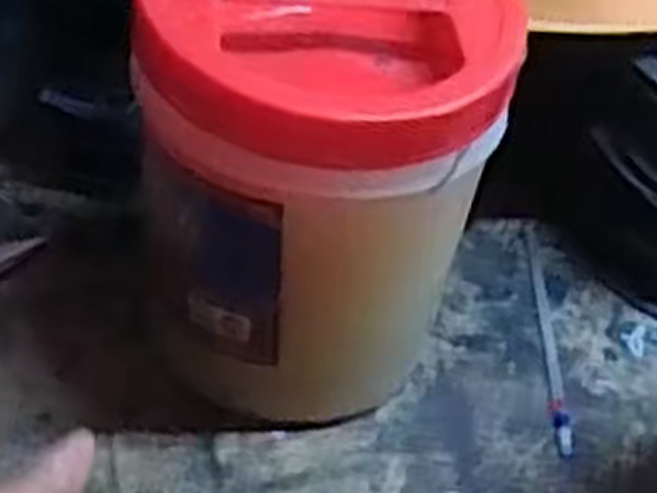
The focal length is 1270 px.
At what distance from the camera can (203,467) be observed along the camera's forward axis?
0.43 meters

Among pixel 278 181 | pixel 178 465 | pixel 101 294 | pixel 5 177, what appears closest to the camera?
pixel 278 181

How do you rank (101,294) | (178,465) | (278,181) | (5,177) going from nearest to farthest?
1. (278,181)
2. (178,465)
3. (101,294)
4. (5,177)

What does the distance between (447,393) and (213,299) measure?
106mm

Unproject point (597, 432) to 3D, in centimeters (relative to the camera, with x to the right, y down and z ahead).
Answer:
(9.9, 6.8, 46.6)

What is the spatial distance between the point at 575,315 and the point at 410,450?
10.9 cm

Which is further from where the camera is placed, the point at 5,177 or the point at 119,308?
the point at 5,177

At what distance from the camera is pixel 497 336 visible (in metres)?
0.50

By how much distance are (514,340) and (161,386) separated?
14.3 centimetres

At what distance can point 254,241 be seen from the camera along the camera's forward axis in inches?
15.45

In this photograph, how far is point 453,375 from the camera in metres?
0.48

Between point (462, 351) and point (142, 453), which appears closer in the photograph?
point (142, 453)

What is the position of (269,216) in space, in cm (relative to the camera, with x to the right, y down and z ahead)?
(-1.8, -0.9, 38.1)

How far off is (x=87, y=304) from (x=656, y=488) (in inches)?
8.52

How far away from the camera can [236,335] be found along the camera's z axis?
418mm

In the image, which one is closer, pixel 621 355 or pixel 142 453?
pixel 142 453

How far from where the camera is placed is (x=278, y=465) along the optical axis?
17.03 inches

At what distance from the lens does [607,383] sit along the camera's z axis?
1.599ft

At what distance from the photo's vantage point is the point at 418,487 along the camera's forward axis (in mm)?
434

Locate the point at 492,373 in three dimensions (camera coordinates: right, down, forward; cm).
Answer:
(6.2, 4.9, 48.3)

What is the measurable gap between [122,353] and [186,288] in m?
0.04

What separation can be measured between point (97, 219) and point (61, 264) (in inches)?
1.28

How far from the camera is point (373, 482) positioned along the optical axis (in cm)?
43.3
